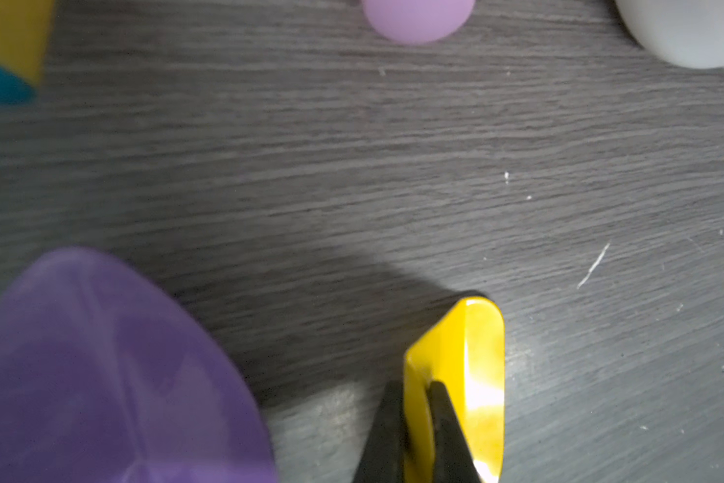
Query: Would you say the purple shovel is less than 30 mm from the gripper's fingertips?
a. No
b. Yes
Result: a
